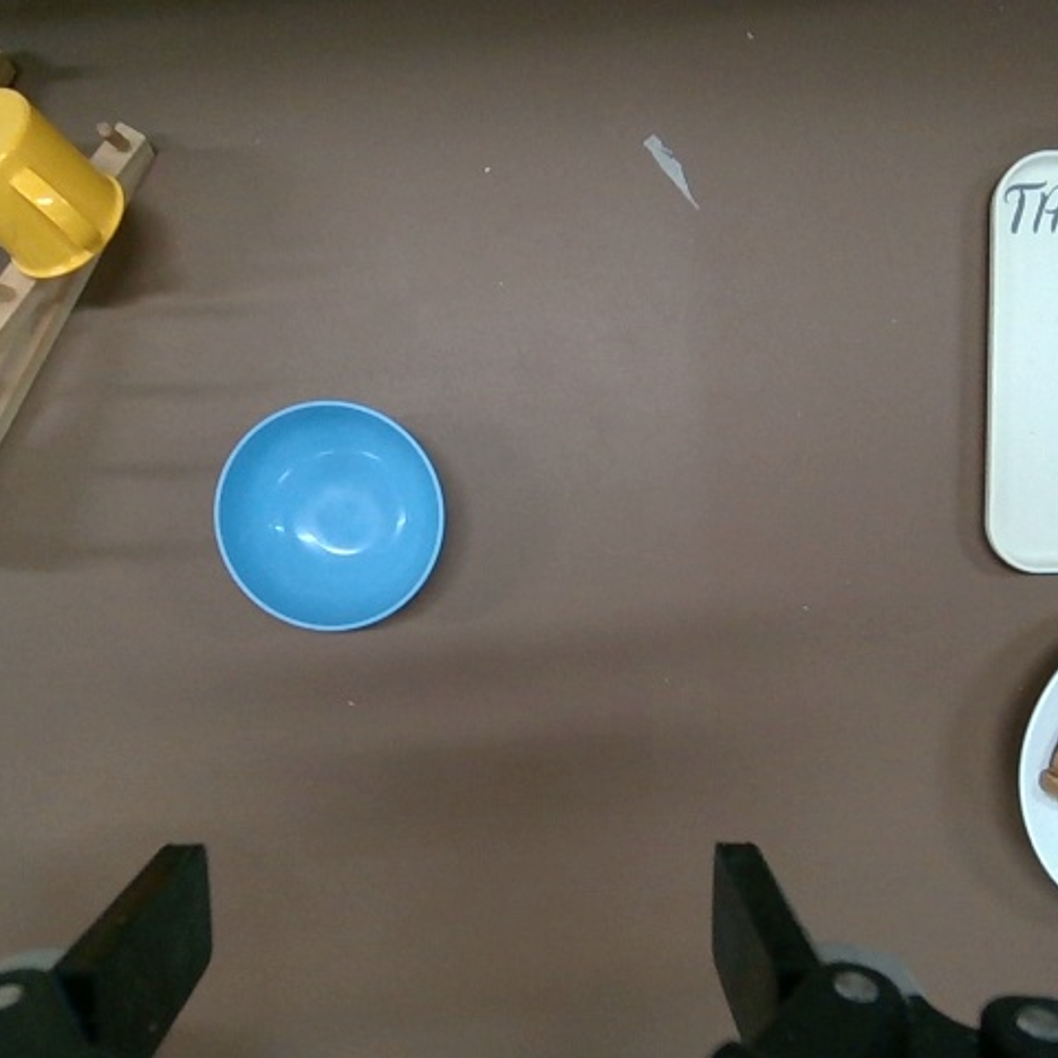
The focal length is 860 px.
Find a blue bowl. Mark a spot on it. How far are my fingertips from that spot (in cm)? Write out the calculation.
Where the fingertips would meet: pixel (464, 861), depth ≈ 16.4 cm
Blue bowl: pixel (327, 508), depth ≈ 53.5 cm
Forward = object depth - fingertip depth = 53.5 - 16.4 = 37.1 cm
Right of the fingertips ≈ -10.9 cm
Down from the fingertips ≈ -8.2 cm
Straight-line distance = √(forward² + right² + down²) = √(37.1² + (-10.9)² + (-8.2)²) = 39.5 cm
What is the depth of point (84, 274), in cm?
52.6
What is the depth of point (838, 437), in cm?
54.6
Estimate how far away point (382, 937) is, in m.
0.565
